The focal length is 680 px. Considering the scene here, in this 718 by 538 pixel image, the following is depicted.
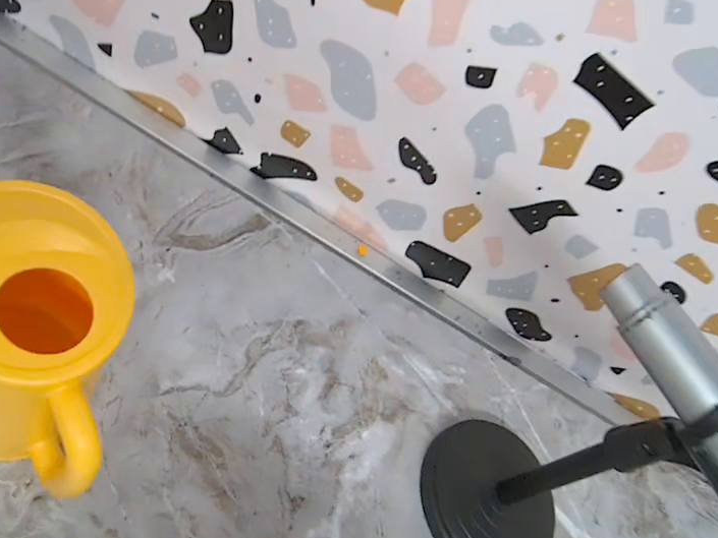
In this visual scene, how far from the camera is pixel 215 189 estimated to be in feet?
1.69

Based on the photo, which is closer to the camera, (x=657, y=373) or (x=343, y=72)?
(x=657, y=373)

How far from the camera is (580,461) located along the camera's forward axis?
427 millimetres

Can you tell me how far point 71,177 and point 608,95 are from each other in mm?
350

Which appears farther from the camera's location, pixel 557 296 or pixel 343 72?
pixel 557 296

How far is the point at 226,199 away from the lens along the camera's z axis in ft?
1.70

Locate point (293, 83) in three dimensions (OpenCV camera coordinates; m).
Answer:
(-0.049, -0.117, 0.485)

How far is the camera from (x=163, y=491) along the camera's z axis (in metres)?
0.39

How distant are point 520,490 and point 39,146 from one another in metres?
0.40

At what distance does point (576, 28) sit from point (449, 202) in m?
0.15

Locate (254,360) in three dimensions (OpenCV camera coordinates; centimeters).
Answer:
(-7.5, 6.2, 46.5)

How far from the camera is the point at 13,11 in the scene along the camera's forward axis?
0.49 metres

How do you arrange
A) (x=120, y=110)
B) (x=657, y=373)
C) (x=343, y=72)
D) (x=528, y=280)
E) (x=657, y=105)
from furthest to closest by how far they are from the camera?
1. (x=528, y=280)
2. (x=120, y=110)
3. (x=343, y=72)
4. (x=657, y=105)
5. (x=657, y=373)

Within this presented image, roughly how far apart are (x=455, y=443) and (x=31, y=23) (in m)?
0.42

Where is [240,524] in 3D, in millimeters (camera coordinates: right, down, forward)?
(-75, 150, 408)

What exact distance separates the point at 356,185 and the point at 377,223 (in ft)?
0.13

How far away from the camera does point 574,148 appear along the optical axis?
0.47m

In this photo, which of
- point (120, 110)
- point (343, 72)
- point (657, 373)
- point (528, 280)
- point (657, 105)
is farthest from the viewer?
point (528, 280)

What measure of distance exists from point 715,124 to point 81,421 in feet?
1.29

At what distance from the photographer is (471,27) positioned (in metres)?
0.43

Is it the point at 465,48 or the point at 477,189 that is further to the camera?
the point at 477,189

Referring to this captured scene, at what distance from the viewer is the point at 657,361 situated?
0.36 meters

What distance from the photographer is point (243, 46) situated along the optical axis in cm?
47.2
